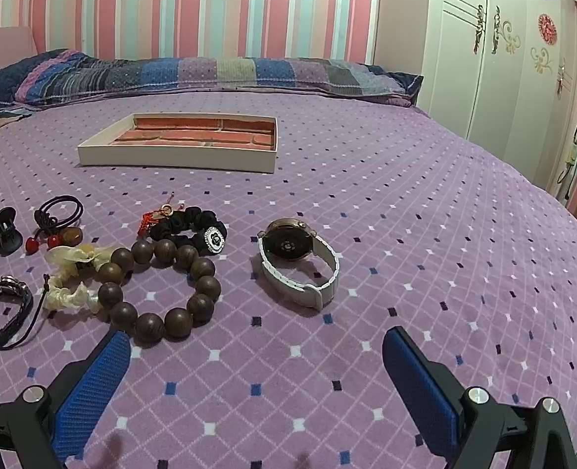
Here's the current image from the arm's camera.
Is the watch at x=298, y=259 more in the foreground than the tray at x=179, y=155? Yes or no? yes
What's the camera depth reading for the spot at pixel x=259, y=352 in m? 0.192
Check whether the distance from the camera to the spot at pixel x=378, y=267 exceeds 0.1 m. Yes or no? yes
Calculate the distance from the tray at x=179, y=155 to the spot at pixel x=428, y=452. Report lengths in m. 0.459
